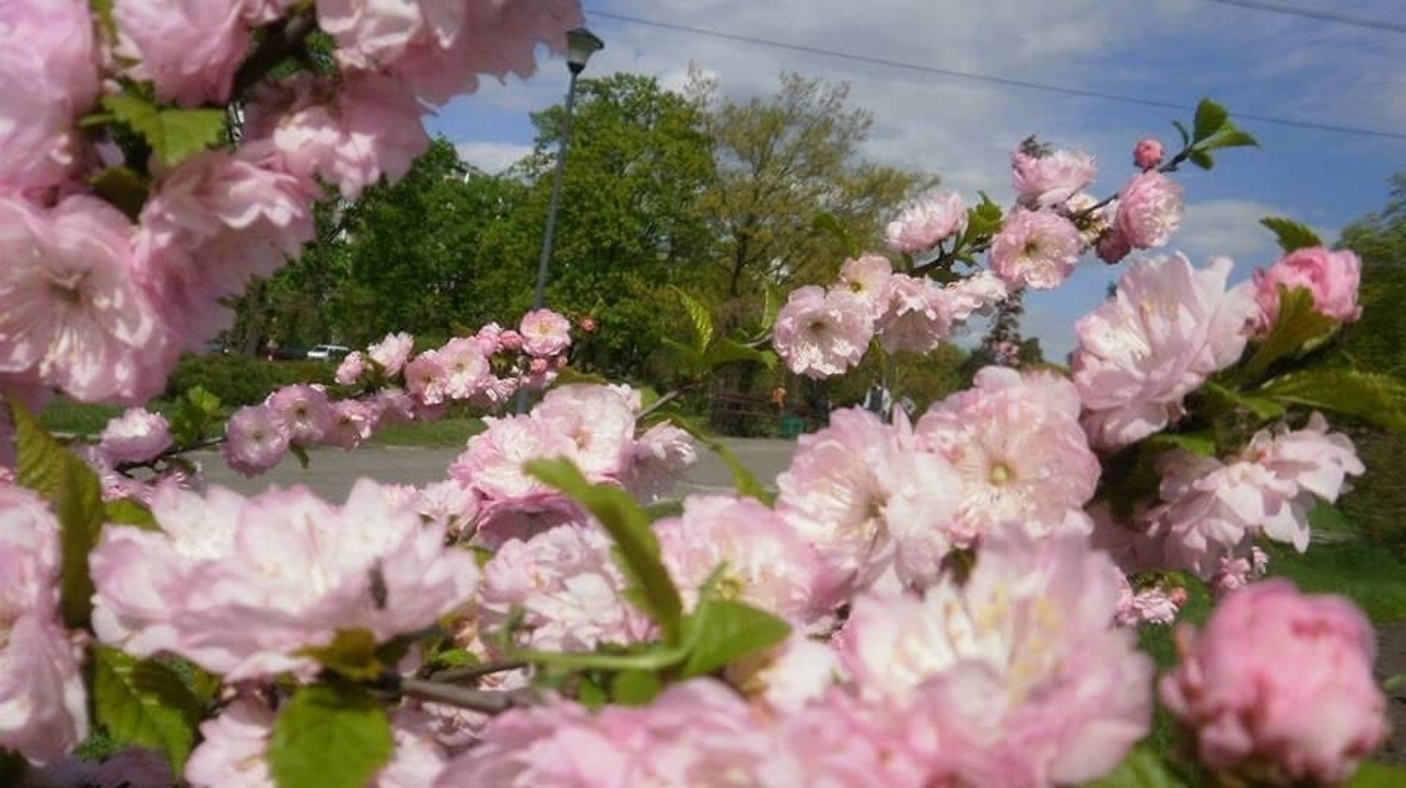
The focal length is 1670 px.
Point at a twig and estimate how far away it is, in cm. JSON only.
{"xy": [465, 696], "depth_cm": 17.5}
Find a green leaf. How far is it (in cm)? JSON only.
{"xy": [66, 506], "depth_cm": 17.9}
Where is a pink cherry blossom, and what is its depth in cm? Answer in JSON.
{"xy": [271, 576], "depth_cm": 17.6}
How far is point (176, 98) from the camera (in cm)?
18.2
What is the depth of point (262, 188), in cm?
18.1
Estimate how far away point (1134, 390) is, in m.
0.186
